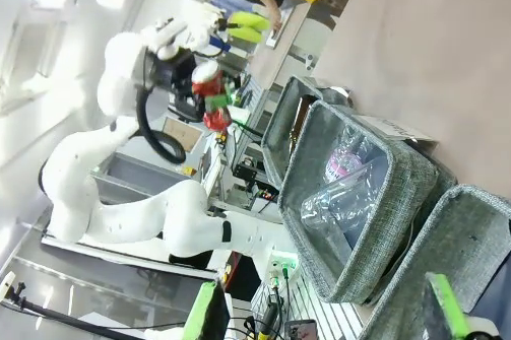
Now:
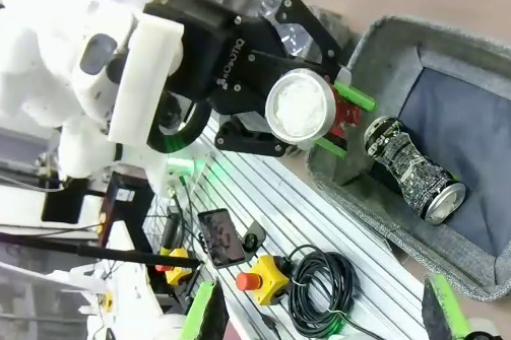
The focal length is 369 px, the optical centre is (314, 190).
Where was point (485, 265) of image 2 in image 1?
out of view
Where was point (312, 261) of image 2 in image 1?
out of view
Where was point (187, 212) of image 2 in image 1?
[286, 306]
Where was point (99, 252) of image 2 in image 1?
out of view
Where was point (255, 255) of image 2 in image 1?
out of view
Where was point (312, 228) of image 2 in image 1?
out of view
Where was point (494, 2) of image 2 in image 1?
out of view
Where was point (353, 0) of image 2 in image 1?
[451, 122]
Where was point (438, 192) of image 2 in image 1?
out of view
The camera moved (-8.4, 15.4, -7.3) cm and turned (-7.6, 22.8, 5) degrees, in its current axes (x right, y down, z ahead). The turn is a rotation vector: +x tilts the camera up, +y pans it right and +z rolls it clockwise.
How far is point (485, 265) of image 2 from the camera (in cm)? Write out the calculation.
Same point in image 1: out of view, so can't triangulate
Depth ≈ 35.5 cm
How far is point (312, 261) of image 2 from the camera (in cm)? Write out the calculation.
Same point in image 1: out of view, so can't triangulate
Depth ≈ 69.2 cm
